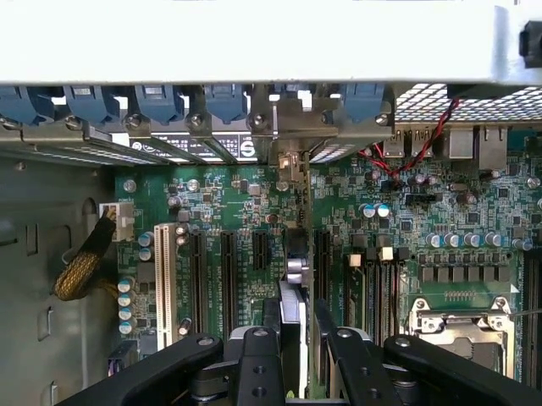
<question>What distance is the surface at <416, 122> from the camera at?
A: 0.184 m
B: 0.099 m</question>
<answer>A</answer>
<question>What distance is the motherboard at <406, 212> from the camera at?
A: 0.221 m
B: 0.439 m
C: 0.874 m</question>
<answer>A</answer>
<question>What distance is the surface at <212, 188> from the camera at?
A: 1.623 m
B: 0.829 m
C: 0.217 m
D: 0.424 m</question>
<answer>C</answer>
<question>What distance is the surface at <198, 188> from the camera at?
A: 0.216 m
B: 0.055 m
C: 0.028 m
D: 0.109 m</question>
<answer>A</answer>
